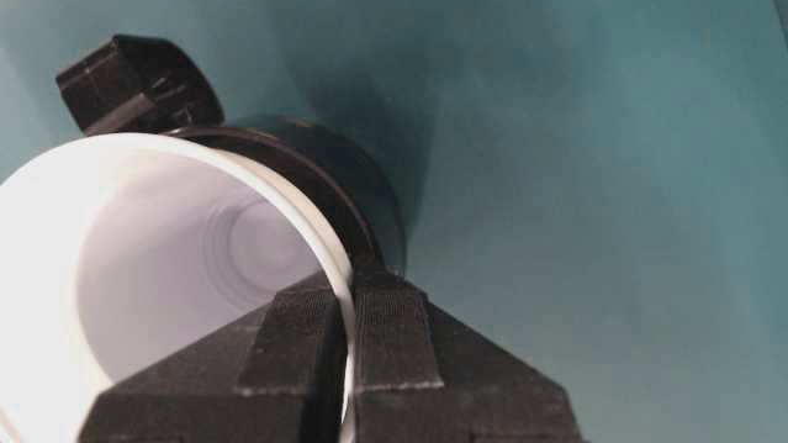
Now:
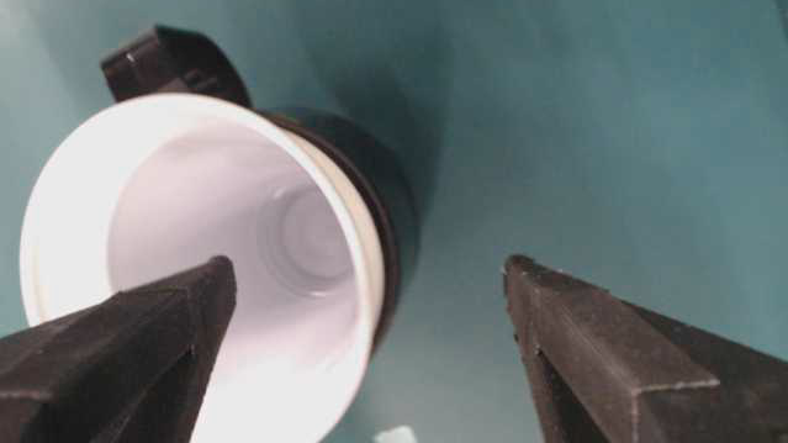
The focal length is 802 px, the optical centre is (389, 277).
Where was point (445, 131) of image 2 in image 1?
[431, 141]
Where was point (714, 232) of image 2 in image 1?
[713, 248]
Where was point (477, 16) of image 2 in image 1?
[465, 20]
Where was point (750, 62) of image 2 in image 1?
[753, 70]
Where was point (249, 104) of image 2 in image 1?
[219, 116]
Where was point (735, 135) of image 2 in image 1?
[736, 147]
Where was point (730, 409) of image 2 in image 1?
on the gripper
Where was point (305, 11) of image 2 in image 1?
[281, 13]
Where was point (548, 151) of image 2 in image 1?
[539, 163]
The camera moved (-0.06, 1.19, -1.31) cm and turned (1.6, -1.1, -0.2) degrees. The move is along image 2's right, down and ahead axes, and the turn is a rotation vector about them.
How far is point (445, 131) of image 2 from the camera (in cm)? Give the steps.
In image 1: (431, 141)
Lens distortion: small
Without the rotation = (431, 141) rotated by (-1.6, 1.1, 0.2) degrees = (447, 164)
Parallax in y = 164 − 131 = 33 px
Pixels from centre = 164 − 277 = -113 px
Depth = (focal length × move down − pixels from centre × move ahead) ÷ parallax = (802 × 1.19 − (-113) × (-1.31)) ÷ 33 = (954.38 − 148.03) ÷ 33 = 806.35 ÷ 33 = 24.4 cm
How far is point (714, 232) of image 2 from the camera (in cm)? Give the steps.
In image 1: (713, 248)
Lens distortion: small
Without the rotation = (713, 248) rotated by (-1.6, 1.1, 0.2) degrees = (731, 271)
Parallax in y = 271 − 232 = 39 px
Pixels from centre = 271 − 277 = -6 px
Depth = (focal length × move down − pixels from centre × move ahead) ÷ parallax = (802 × 1.19 − (-6) × (-1.31)) ÷ 39 = (954.38 − 7.86) ÷ 39 = 946.52 ÷ 39 = 24.3 cm
